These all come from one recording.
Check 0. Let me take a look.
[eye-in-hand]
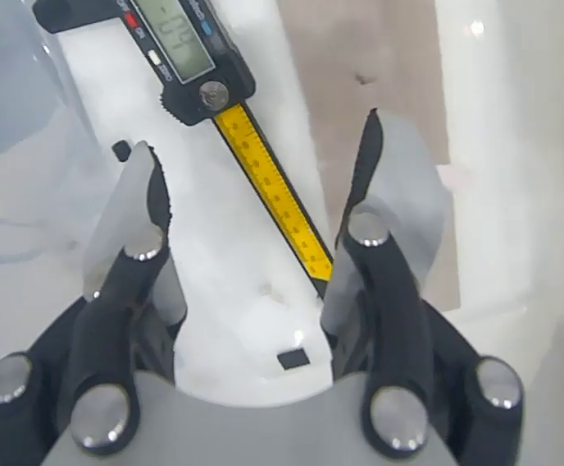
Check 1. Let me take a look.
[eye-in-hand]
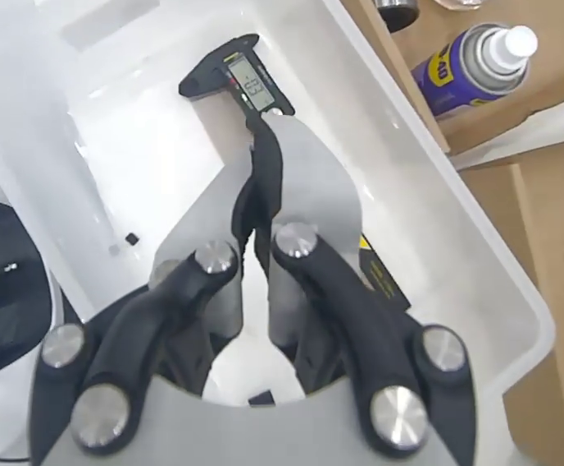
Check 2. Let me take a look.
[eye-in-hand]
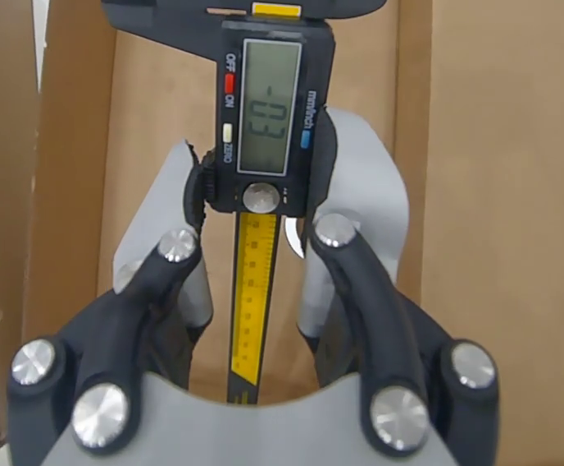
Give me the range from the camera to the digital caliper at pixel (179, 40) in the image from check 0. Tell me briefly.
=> 0.125 m or so.
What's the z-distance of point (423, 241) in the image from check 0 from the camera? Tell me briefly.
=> Estimated at 0.090 m.
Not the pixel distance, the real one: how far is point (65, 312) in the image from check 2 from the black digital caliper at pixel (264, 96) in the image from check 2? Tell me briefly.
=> Just about 0.227 m.
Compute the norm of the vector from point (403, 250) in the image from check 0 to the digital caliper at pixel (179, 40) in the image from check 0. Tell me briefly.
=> I get 0.100 m.
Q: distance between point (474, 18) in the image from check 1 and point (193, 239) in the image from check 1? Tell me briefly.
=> Around 0.331 m.
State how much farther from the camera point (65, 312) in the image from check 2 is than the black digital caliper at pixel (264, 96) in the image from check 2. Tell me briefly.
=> Roughly 0.156 m.
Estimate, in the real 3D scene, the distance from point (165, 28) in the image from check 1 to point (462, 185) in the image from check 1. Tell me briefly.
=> 0.221 m or so.
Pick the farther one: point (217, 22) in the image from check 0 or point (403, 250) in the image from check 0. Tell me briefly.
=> That's point (217, 22) in the image from check 0.
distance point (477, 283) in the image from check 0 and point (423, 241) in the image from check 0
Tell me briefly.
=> 0.161 m or so.
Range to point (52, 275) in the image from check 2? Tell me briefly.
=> Depth: 0.245 m.
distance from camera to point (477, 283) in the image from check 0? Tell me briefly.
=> It's about 0.230 m away.
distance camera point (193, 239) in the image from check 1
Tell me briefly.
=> Its depth is about 0.094 m.
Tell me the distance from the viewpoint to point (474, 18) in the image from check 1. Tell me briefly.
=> 0.305 m, roughly.
